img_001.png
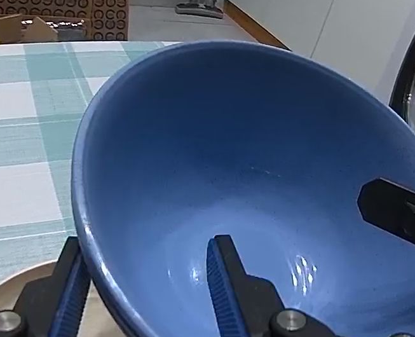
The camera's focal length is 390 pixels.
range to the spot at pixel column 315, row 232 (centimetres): 20.8
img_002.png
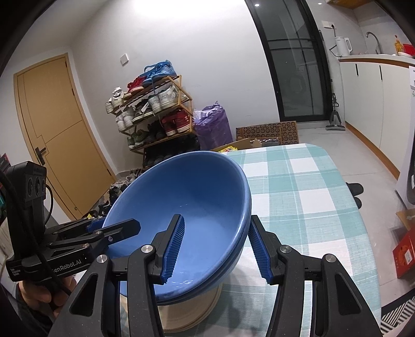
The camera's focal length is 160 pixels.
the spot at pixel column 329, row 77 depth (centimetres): 116.4
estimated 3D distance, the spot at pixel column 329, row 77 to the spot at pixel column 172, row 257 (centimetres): 208.5
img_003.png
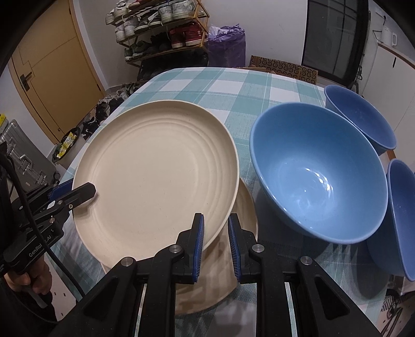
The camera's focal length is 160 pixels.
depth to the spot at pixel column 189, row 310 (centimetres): 10.8
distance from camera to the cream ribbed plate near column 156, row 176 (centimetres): 16.4
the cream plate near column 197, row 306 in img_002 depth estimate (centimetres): 17.8
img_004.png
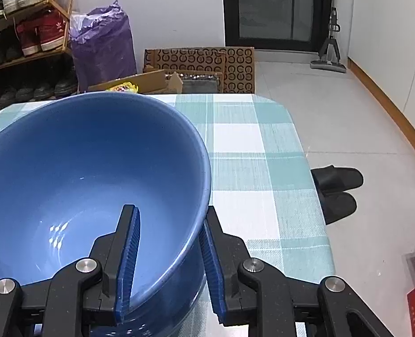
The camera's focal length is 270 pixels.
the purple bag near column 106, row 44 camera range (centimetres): 86.1
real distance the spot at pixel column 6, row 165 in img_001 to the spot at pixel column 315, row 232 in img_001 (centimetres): 28.2
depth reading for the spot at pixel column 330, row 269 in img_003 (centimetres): 13.6
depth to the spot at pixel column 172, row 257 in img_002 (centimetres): 8.2
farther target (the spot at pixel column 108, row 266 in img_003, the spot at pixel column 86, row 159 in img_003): spot at pixel column 86, row 159 in img_003
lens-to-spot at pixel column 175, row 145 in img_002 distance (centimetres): 133.9
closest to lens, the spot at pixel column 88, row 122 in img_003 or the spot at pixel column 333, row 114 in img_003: spot at pixel column 333, row 114 in img_003
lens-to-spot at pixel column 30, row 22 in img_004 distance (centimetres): 78.4
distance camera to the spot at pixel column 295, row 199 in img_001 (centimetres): 21.6
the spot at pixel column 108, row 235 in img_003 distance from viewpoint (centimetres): 13.4
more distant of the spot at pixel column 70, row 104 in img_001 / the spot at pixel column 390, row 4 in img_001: spot at pixel column 390, row 4 in img_001
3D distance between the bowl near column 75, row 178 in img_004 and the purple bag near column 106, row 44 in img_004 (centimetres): 83.9
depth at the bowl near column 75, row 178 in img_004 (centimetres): 20.0
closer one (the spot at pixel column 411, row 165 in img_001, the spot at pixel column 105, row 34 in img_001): spot at pixel column 411, row 165 in img_001
